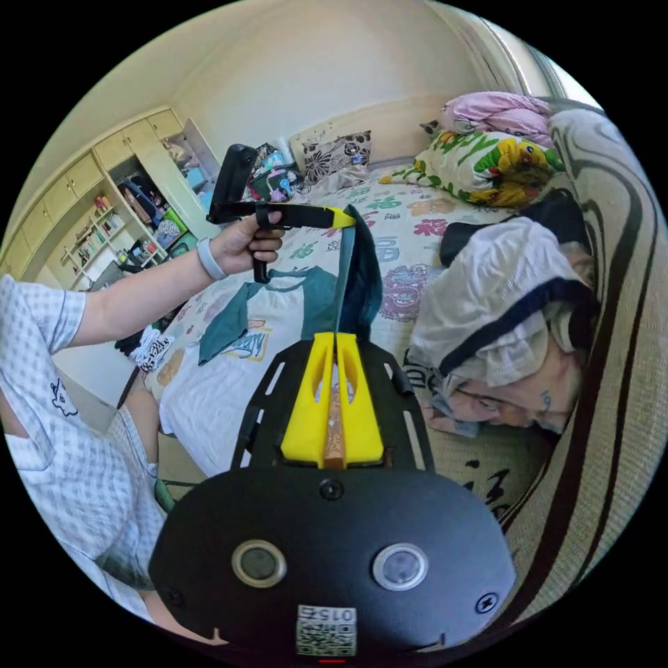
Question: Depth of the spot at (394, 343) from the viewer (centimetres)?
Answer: It's roughly 27.6 centimetres from the lens.

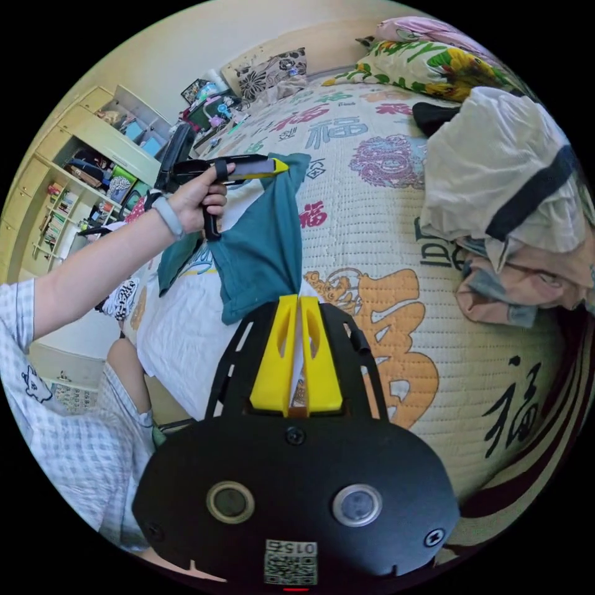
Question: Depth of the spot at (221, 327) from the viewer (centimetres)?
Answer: It's roughly 21.1 centimetres from the lens.

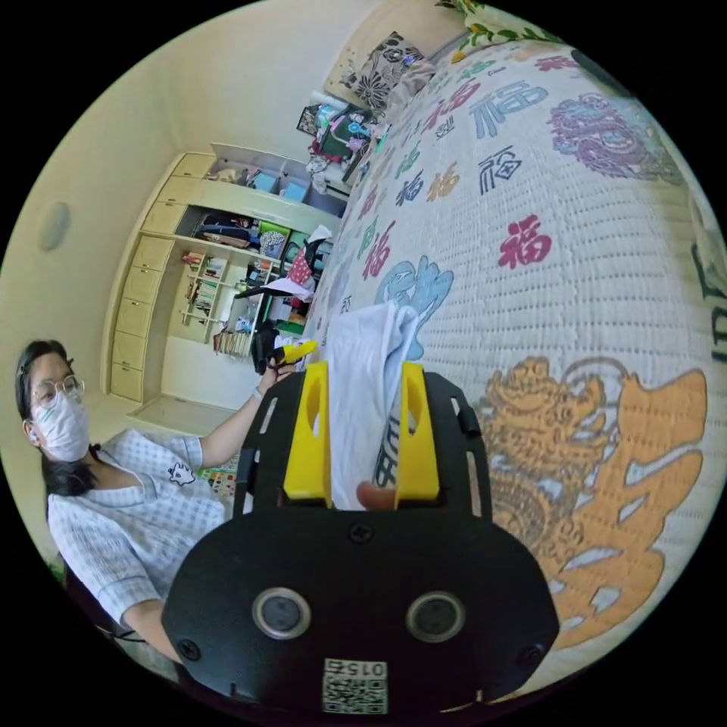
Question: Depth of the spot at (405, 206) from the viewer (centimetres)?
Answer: It's roughly 26.4 centimetres from the lens.

